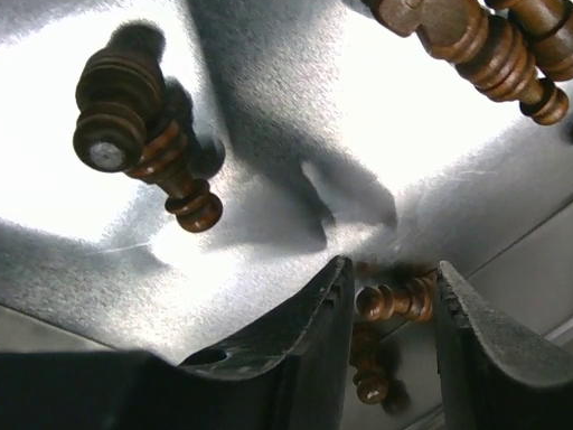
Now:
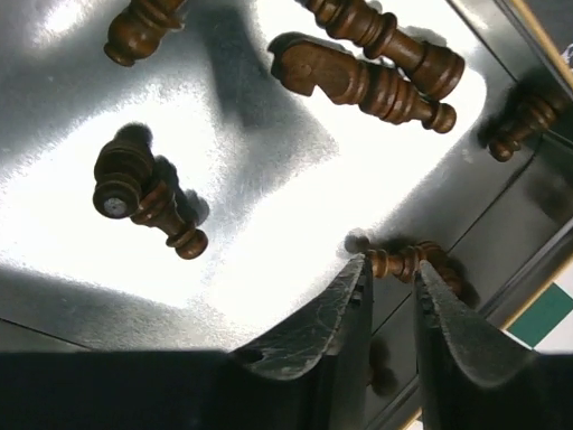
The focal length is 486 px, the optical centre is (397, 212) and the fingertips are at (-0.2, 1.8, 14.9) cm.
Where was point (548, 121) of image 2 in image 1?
out of view
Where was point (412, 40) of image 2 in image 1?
out of view
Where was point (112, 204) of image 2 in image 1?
[103, 151]
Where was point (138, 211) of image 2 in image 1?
[137, 163]
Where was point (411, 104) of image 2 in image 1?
[526, 81]
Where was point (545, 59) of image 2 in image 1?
out of view
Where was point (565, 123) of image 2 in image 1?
out of view
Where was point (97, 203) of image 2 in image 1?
[80, 146]
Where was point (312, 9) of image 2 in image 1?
out of view
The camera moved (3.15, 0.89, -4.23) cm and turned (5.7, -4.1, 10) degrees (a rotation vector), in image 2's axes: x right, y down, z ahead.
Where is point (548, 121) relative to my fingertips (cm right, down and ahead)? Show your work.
In image 1: out of view, so can't triangulate
Estimated depth ≈ 18.5 cm
Right of the camera = (x - centre x) × depth / focal length = (548 - 397) × 18.5 / 486 = 5.7 cm
Down from the camera = (y - centre y) × depth / focal length = (121 - 212) × 18.5 / 486 = -3.5 cm
From the fingertips = (right, down, depth) - fingertips = (5.7, -3.5, 18.5) - (-0.2, 1.8, 14.9) = (5.9, -5.3, 3.6) cm
Between the fingers? no
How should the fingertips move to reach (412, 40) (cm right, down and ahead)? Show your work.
In image 1: out of view, so can't triangulate
Estimated depth ≈ 15.6 cm
Right of the camera = (x - centre x) × depth / focal length = (412 - 397) × 15.6 / 486 = 0.5 cm
Down from the camera = (y - centre y) × depth / focal length = (40 - 212) × 15.6 / 486 = -5.5 cm
From the fingertips = (right, down, depth) - fingertips = (0.5, -5.5, 15.6) - (-0.2, 1.8, 14.9) = (0.7, -7.3, 0.7) cm
Between the fingers? no
